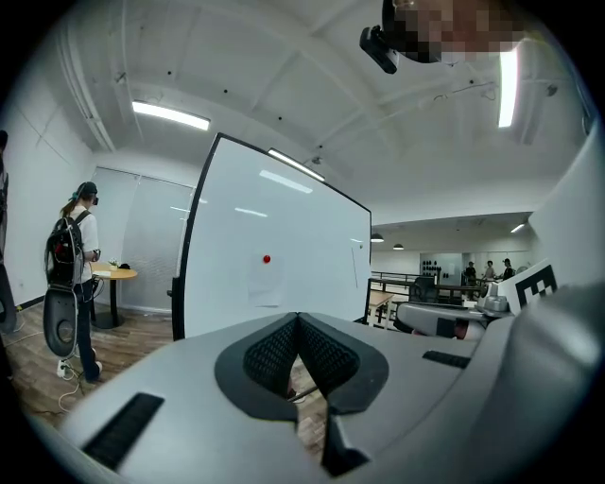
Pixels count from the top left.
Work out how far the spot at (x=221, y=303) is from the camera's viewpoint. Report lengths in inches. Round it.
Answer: about 17 inches
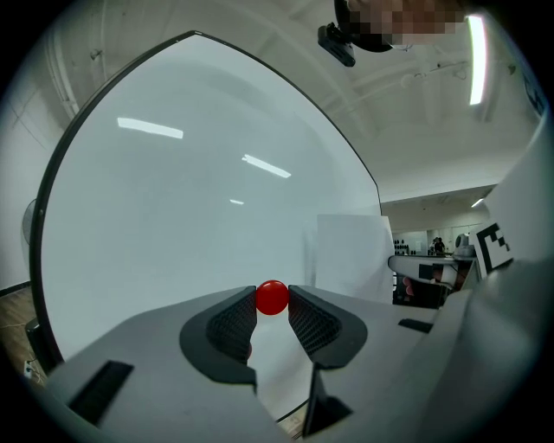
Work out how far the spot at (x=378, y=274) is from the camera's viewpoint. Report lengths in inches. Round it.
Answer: about 7 inches
